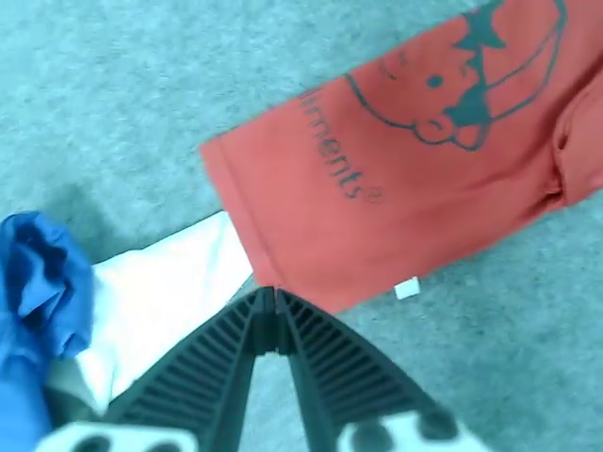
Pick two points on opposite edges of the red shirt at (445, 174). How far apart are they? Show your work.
Actual size ≈ 14.5 cm
Opposite edges: (387, 53), (482, 249)
Size in pixels = √((482 - 387)² + (249 - 53)²) = 218 px
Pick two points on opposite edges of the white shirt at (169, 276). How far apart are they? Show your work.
Actual size ≈ 13.0 cm
Opposite edges: (75, 356), (231, 224)
Size in pixels = √((231 - 75)² + (356 - 224)²) = 204 px
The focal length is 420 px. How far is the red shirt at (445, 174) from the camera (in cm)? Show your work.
Distance from the camera = focal length · actual size / size in pixels = 420 · 14.5 / 218 = 27.9 cm
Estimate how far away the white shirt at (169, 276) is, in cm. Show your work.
Distance from the camera = focal length · actual size / size in pixels = 420 · 13.0 / 204 = 26.8 cm
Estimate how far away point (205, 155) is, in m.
0.30
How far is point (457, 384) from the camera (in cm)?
27.2
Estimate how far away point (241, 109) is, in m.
0.30
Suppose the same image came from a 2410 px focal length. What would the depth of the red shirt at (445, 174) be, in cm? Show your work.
Distance from the camera = focal length · actual size / size in pixels = 2410 · 14.5 / 218 = 160.3 cm
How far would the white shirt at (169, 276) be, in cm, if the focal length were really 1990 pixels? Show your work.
Distance from the camera = focal length · actual size / size in pixels = 1990 · 13.0 / 204 = 126.8 cm
